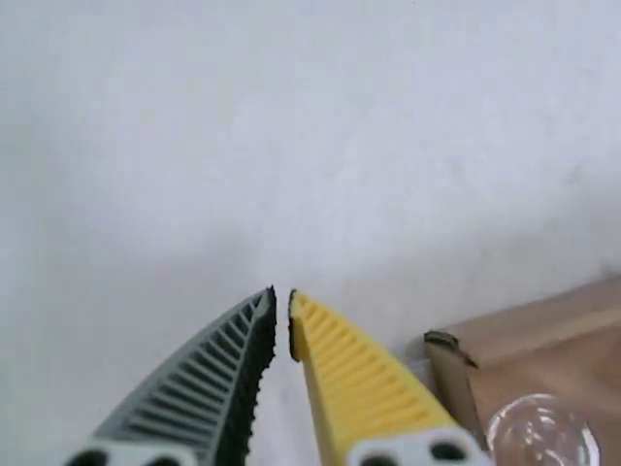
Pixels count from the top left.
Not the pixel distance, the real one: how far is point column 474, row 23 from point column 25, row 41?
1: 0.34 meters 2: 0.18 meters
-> 2: 0.18 meters
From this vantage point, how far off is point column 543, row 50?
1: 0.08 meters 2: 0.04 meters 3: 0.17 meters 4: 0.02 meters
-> 3: 0.17 meters
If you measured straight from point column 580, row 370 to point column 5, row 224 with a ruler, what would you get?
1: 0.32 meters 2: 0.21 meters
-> 2: 0.21 meters
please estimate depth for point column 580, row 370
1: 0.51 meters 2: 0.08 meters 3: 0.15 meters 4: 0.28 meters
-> 3: 0.15 meters
